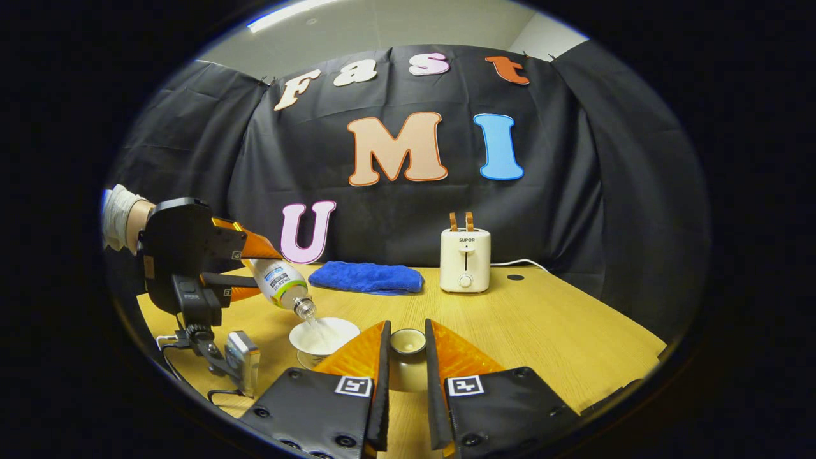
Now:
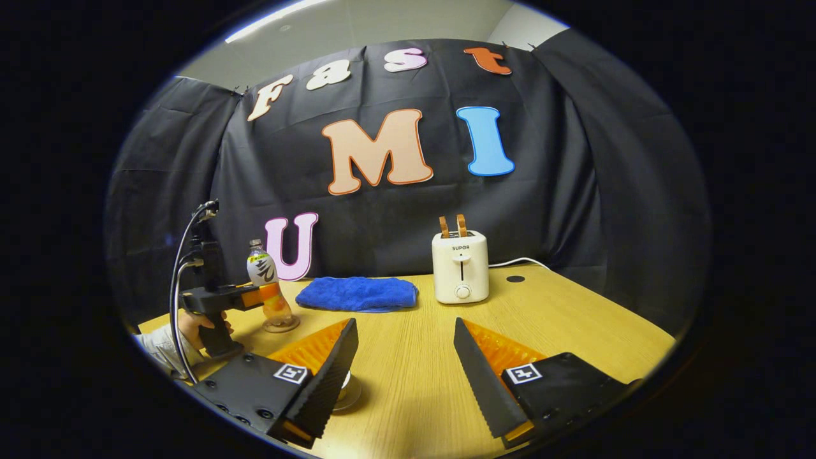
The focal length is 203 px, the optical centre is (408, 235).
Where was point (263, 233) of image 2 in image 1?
[280, 217]
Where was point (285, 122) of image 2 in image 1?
[311, 115]
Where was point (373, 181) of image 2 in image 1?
[391, 176]
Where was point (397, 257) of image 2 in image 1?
[407, 248]
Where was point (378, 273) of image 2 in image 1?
[388, 262]
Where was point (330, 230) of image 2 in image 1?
[346, 219]
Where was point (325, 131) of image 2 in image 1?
[350, 126]
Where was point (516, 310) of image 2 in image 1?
[511, 302]
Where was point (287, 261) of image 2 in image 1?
[302, 244]
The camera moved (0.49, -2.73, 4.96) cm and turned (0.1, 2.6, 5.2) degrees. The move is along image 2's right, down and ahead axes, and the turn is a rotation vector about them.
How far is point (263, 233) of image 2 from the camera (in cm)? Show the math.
In image 1: (280, 217)
Lens distortion: too large to triangulate
Estimated depth ≈ 78.2 cm
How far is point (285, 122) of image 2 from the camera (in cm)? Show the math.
In image 1: (311, 115)
Lens distortion: too large to triangulate
Estimated depth ≈ 70.2 cm
